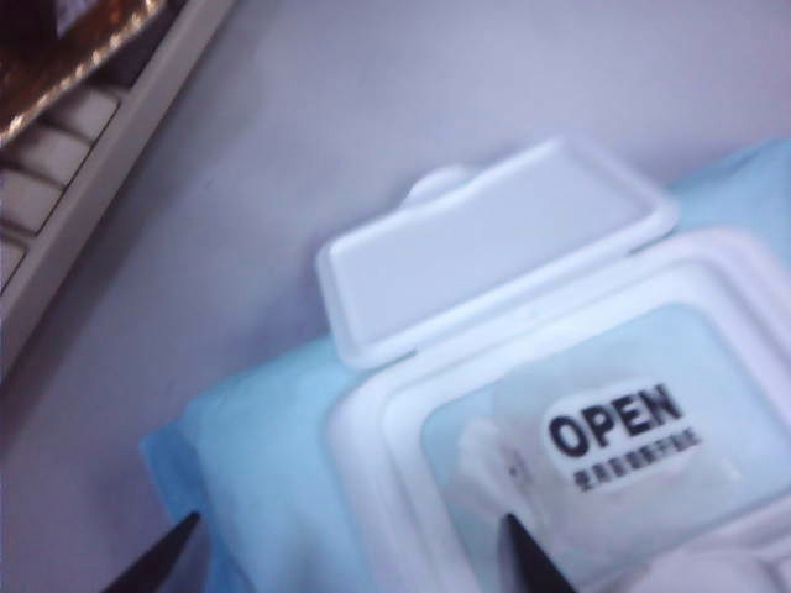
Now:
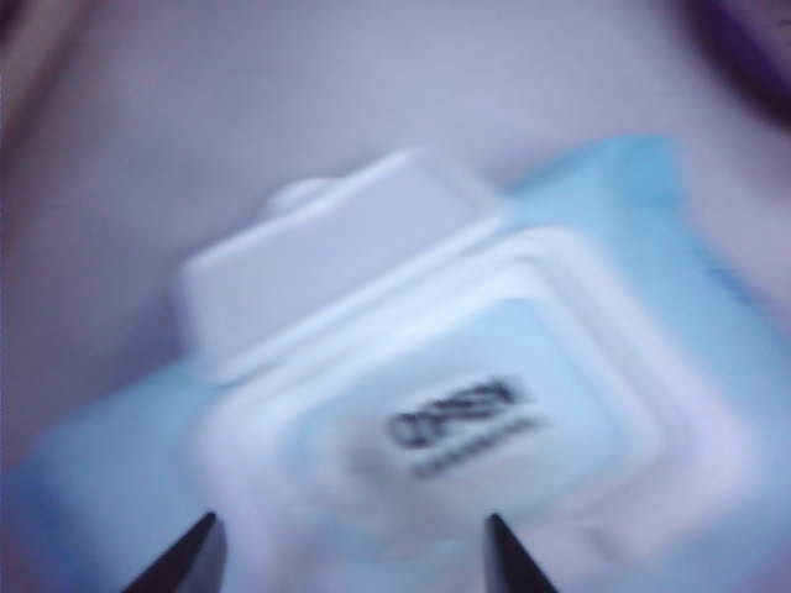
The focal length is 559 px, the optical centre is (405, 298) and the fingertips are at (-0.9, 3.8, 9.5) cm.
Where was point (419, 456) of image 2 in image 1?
[578, 463]
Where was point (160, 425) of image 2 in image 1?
[297, 404]
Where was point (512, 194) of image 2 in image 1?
[675, 191]
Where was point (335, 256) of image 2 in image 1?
[483, 245]
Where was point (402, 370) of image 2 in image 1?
[556, 370]
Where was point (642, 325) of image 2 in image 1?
out of view
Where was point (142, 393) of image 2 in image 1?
[281, 371]
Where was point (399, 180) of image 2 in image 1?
[549, 170]
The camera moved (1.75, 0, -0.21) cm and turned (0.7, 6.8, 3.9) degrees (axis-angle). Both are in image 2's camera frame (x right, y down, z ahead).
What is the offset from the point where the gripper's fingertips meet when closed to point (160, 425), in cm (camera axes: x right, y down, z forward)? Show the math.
Match in image 1: (297, 404)
Lens distortion: small
Corrected for the turn = (297, 404) rotated by (-0.7, -6.8, -3.9) degrees = (234, 424)
Parallax in x = 234 - 160 = 74 px
Pixels from centre = 234 - 405 = -171 px
Depth = (focal length * move right - pixels from centre * move ahead) / parallax = (559 * 1.75 - (-171) * (-0.21)) / 74 = (978.25 - 35.91) / 74 = 942.34 / 74 = 12.7 cm
Right of the camera = (x - centre x) * depth / focal length = (160 - 405) * 12.7 / 559 = -5.6 cm
Down from the camera = (y - centre y) * depth / focal length = (425 - 298) * 12.7 / 559 = 2.9 cm
Offset = (right, down, depth) - fingertips = (-5.6, 2.9, 12.7) - (-0.9, 3.8, 9.5) = (-4.7, -0.9, 3.2) cm
Is that point where the fingertips would close? no
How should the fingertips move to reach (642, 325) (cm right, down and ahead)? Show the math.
Match in image 1: out of view, so can't triangulate
Depth by eye: about 14.0 cm
Right of the camera = (x - centre x) * depth / focal length = (642 - 405) * 14.0 / 559 = 5.9 cm
Down from the camera = (y - centre y) * depth / focal length = (325 - 298) * 14.0 / 559 = 0.7 cm
Offset = (right, down, depth) - fingertips = (5.9, 0.7, 14.0) - (-0.9, 3.8, 9.5) = (6.8, -3.1, 4.5) cm
Is that point where the fingertips would close? no
